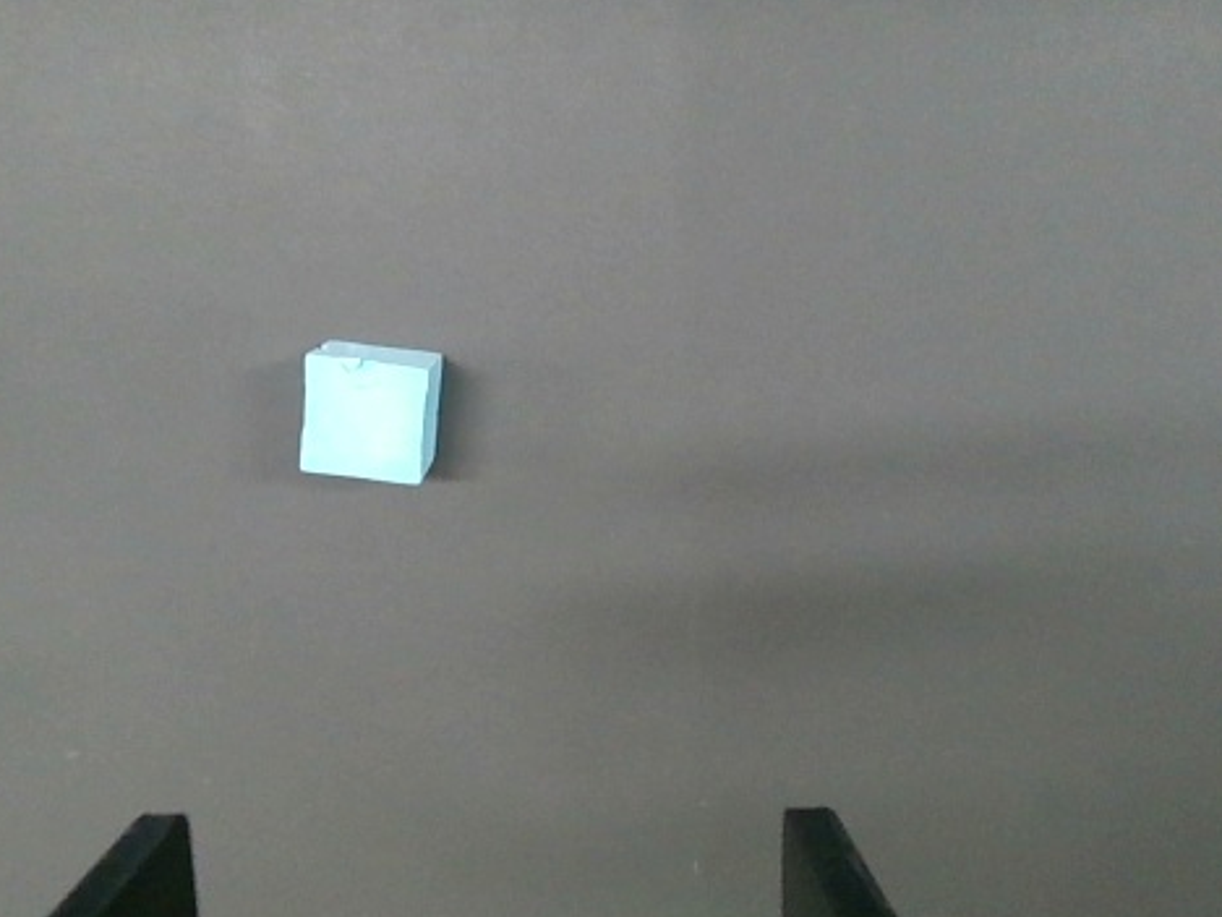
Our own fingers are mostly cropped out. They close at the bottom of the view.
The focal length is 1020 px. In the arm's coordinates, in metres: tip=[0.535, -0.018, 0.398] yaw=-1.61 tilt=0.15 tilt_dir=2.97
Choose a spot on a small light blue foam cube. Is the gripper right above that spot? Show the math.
Small light blue foam cube: pixel (372, 398)
Going straight down, the gripper lands at: (551, 431)
Offset right in the picture: about -0.084 m
Offset up in the picture: about 0.030 m
Picture right, in the arm's axes = (cos(yaw), sin(yaw)) = (cos(-1.61), sin(-1.61)) = (-0.039, -0.999)
Picture up, in the arm's axes = (-sin(yaw), cos(yaw)) = (0.999, -0.039)
Move = offset right * picture right + offset up * picture up = -0.084 * (-0.039, -0.999) + 0.030 * (0.999, -0.039) = (0.033, 0.083) m
Target = tip + move = (0.535, -0.018) + (0.033, 0.083) = (0.568, 0.065) m
Length of the move = sqrt(0.033^2 + 0.083^2) = 0.089 m
Lined up (within 0.02 m)? 0.089 >= 0.02, so no
